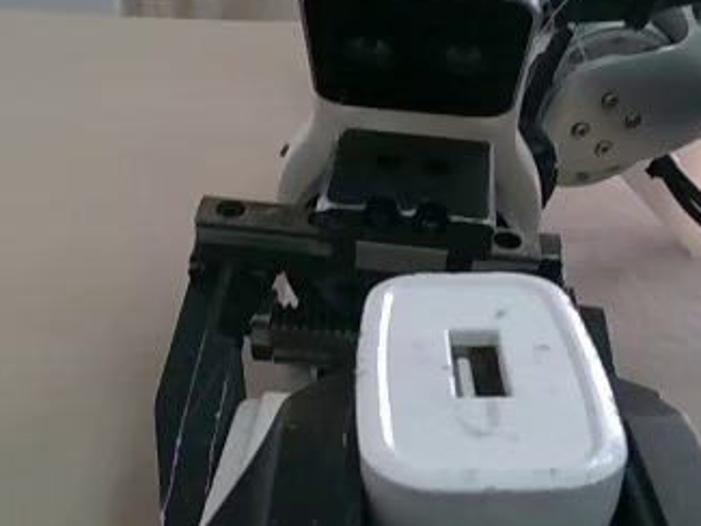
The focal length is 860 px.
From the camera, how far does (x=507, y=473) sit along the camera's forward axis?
2.61 inches

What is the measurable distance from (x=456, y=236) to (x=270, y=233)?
0.134 ft

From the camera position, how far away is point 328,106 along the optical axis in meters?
0.187

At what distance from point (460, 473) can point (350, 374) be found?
0.028 meters

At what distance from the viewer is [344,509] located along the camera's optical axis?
0.222 ft

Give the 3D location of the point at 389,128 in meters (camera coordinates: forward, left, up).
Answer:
(0.189, -0.009, 0.029)

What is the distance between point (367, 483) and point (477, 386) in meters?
0.016

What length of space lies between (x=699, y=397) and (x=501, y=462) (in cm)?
19.4

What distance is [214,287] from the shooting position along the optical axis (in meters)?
0.186

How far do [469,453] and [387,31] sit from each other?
0.105 meters

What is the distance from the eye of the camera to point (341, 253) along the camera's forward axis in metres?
0.181

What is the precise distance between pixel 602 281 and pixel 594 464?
0.248m

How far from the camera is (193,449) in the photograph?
0.153 meters

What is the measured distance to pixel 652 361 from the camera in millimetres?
257

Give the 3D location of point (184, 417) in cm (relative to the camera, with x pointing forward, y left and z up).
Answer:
(15.8, 3.1, -2.9)

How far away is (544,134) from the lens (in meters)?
0.249

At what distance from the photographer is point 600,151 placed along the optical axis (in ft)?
0.904

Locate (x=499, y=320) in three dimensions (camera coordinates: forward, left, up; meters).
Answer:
(0.086, -0.015, -0.006)
